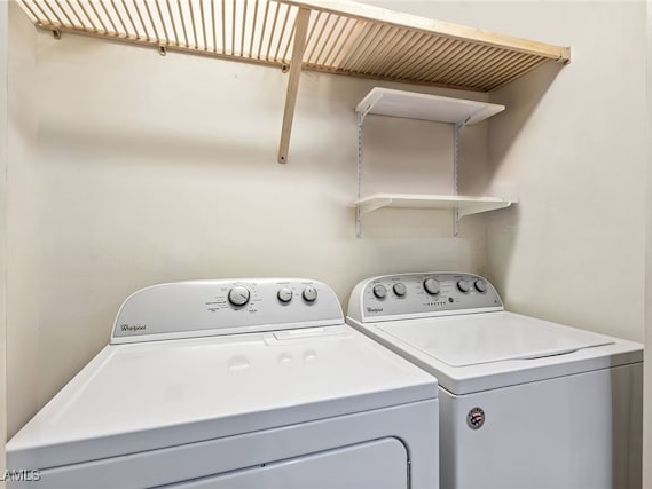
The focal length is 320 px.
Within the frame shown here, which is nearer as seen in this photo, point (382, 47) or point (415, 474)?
point (415, 474)

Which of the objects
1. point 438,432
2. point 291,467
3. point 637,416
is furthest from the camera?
point 637,416

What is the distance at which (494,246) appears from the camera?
1548 mm

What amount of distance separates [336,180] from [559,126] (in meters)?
0.87

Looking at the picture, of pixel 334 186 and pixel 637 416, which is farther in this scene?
pixel 334 186

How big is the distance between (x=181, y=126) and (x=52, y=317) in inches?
31.2

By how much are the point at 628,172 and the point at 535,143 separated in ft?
1.27

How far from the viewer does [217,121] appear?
124 cm

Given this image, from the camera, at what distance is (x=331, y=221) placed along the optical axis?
1382mm

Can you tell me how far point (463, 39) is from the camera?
1.07 m

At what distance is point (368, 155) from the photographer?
1.44m

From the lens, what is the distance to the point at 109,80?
1.13 metres

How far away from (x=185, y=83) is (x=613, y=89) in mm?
1463

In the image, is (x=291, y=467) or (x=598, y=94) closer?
(x=291, y=467)

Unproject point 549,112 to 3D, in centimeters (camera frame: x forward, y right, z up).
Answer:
(126, 88, 52)

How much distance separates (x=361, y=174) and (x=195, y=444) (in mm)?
1162

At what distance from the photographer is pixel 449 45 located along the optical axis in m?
1.17

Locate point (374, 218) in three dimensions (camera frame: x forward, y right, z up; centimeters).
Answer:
(144, 21, 12)

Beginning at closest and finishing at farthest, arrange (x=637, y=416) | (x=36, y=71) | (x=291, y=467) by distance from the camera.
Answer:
(x=291, y=467) → (x=637, y=416) → (x=36, y=71)

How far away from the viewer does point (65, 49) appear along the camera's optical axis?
3.59 ft

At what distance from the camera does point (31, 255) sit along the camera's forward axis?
103 centimetres

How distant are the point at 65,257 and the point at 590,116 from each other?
1852mm

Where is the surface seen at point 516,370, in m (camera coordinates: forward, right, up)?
(0.74, 0.44, -0.29)
